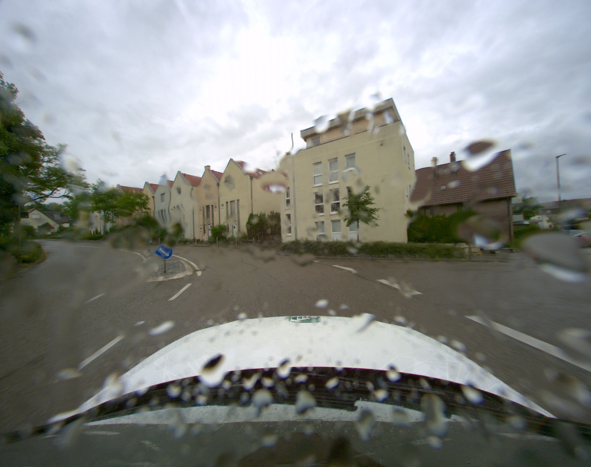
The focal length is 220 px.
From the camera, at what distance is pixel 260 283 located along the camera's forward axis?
6878 millimetres

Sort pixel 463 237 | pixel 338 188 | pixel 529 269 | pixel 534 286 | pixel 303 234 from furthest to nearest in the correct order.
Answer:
pixel 303 234 > pixel 338 188 > pixel 463 237 > pixel 529 269 > pixel 534 286

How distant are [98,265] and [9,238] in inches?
879

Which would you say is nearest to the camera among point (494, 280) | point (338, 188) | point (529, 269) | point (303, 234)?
point (494, 280)

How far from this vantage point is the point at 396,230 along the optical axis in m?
17.1

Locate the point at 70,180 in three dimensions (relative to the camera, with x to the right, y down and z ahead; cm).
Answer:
(-2633, -580, 2537)

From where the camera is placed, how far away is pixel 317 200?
24033mm

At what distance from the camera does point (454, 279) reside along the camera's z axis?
6.50 meters

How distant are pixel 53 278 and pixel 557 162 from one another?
3624 centimetres

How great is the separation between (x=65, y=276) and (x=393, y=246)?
50.9ft

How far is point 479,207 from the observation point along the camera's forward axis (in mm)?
23634

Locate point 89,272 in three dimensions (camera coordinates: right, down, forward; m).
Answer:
(-9.94, 1.89, 10.46)

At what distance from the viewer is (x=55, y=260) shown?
15182 millimetres

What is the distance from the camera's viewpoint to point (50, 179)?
2175 centimetres

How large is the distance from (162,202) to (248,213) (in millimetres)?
18827

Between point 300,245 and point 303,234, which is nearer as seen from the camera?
point 300,245

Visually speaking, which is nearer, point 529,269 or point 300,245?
point 529,269

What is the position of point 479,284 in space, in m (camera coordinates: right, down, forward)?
(4.72, 1.36, 5.81)

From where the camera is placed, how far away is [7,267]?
12.6 metres

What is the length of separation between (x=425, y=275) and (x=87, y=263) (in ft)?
59.9

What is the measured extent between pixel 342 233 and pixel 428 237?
6.64m

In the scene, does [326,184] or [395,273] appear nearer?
[395,273]

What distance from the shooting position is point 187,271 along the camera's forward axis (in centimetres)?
905
